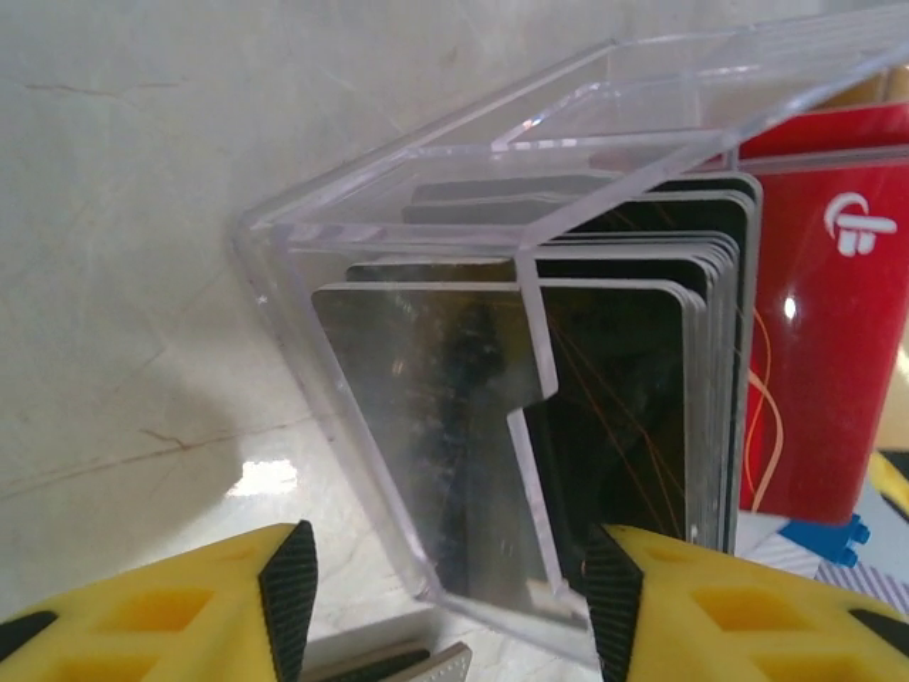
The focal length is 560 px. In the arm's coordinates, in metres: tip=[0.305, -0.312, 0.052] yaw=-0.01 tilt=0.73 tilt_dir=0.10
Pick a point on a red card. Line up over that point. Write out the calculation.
Red card: at (813, 432)
Where the gripper would land: (347, 471)
Offset right in the picture ≈ 0.076 m
Offset up in the picture ≈ 0.005 m
Picture right, in the arm's axes = (cos(yaw), sin(yaw)) = (cos(-0.01), sin(-0.01)) = (1.000, -0.010)
Picture up, in the arm's axes = (-sin(yaw), cos(yaw)) = (0.010, 1.000)
Move = offset right * picture right + offset up * picture up = 0.076 * (1.000, -0.010) + 0.005 * (0.010, 1.000) = (0.076, 0.004) m
Goal = tip + move = (0.305, -0.312) + (0.076, 0.004) = (0.381, -0.308) m
Length of the move = sqrt(0.076^2 + 0.004^2) = 0.076 m
Lined up to begin with (within 0.02 m)? 0.076 >= 0.02, so no
